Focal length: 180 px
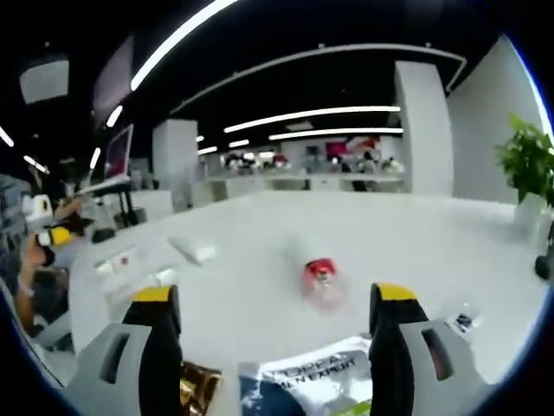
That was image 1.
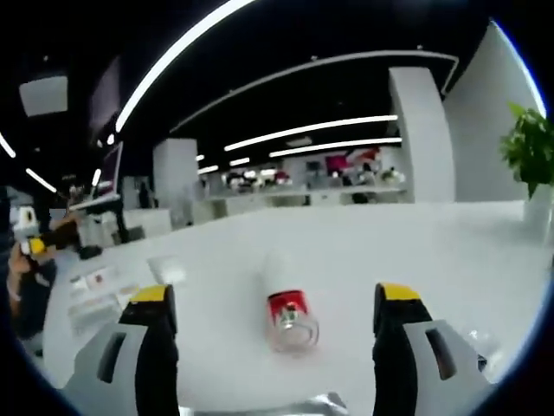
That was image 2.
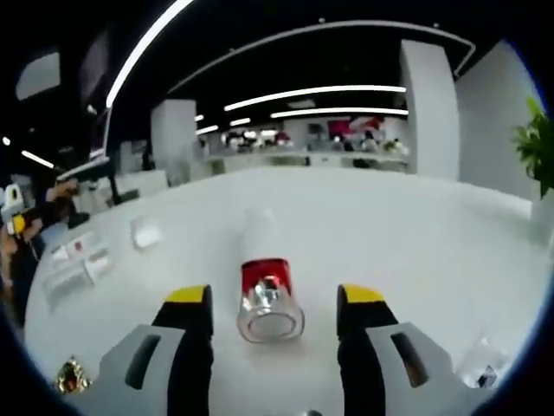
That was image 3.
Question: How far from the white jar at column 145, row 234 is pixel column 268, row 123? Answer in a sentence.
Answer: The vector from pixel column 268, row 123 to the white jar at column 145, row 234 has a length of 469.4 cm.

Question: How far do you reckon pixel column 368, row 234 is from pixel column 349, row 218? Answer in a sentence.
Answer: Taking depth into account, pixel column 368, row 234 and pixel column 349, row 218 are 7.1 cm apart.

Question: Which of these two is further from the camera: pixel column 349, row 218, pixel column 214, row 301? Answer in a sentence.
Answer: From the camera's viewpoint, the farther of pixel column 349, row 218 and pixel column 214, row 301 is pixel column 349, row 218.

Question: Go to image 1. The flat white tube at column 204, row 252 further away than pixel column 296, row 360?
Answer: yes

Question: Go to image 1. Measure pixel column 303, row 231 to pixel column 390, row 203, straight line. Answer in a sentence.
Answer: Pixel column 390, row 203 lies at a distance from pixel column 303, row 231 of about 53.9 cm.

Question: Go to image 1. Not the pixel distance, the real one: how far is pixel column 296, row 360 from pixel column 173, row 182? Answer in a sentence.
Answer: The Euclidean distance from pixel column 296, row 360 to pixel column 173, row 182 measures 433.8 cm.

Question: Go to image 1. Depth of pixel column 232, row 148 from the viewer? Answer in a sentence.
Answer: The estimated depth of pixel column 232, row 148 from the camera is 477.2 cm.

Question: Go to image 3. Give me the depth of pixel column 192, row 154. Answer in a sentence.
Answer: The depth at pixel column 192, row 154 is 386.2 cm.

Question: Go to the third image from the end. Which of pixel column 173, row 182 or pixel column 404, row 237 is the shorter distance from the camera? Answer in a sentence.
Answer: Of pixel column 173, row 182 and pixel column 404, row 237, the shallower in depth is pixel column 404, row 237.

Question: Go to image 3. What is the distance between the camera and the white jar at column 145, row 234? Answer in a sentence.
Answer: The distance between the lens and the white jar at column 145, row 234 is 21.7 cm.

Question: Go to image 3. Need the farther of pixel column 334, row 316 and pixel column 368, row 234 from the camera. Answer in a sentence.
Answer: Between pixel column 368, row 234 and pixel column 334, row 316, the one that lies farther from the camera is pixel column 368, row 234.

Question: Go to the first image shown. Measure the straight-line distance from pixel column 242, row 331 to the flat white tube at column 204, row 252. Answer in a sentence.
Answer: Pixel column 242, row 331 and the flat white tube at column 204, row 252 sit about 18.5 cm from each other.

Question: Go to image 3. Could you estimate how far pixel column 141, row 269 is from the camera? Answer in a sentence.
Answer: The z-distance from the camera to pixel column 141, row 269 is 17.0 cm.

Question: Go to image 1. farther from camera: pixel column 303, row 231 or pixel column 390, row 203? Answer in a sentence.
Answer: Between pixel column 303, row 231 and pixel column 390, row 203, the more distant from the lens is pixel column 390, row 203.

